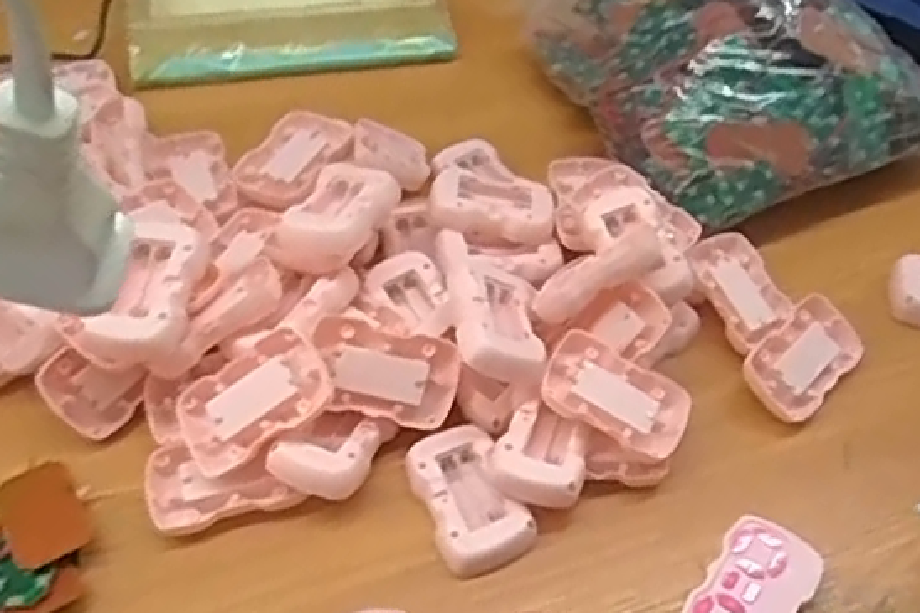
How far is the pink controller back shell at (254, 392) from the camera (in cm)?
56.5
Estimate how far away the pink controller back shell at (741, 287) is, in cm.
69.1
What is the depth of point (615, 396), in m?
0.591
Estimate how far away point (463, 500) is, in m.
0.563
